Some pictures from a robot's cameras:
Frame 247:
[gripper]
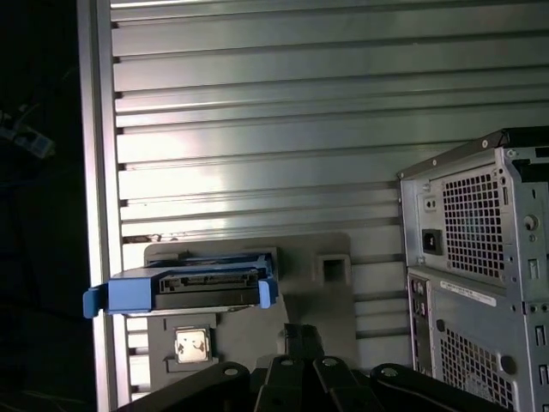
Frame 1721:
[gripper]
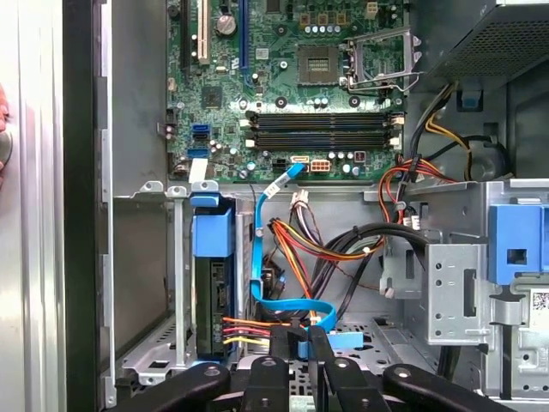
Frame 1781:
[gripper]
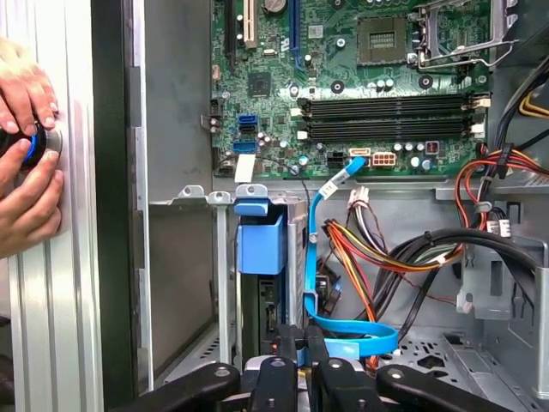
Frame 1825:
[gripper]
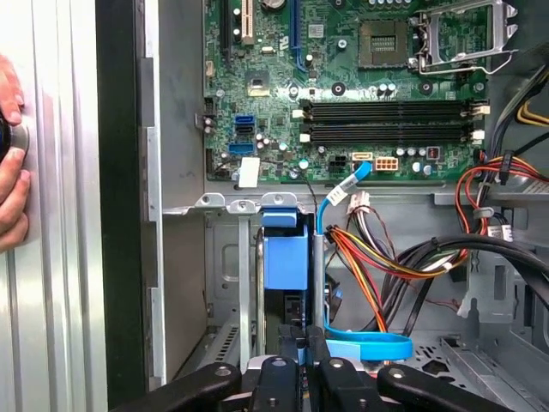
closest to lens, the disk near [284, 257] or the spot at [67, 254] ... the disk near [284, 257]
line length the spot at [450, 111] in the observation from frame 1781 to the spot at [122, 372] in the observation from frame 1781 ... 31 centimeters
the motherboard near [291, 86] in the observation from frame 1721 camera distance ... 35 centimeters
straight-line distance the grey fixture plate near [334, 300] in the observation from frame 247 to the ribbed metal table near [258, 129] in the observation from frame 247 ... 20 centimeters
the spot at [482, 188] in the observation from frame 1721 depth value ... 21 centimeters
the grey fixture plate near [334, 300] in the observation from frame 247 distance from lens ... 36 centimeters
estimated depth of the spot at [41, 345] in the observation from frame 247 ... 116 centimeters
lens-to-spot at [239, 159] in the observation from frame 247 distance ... 37 centimeters
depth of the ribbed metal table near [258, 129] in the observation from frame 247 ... 37 centimeters
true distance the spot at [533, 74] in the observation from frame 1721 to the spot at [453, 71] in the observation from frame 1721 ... 8 centimeters
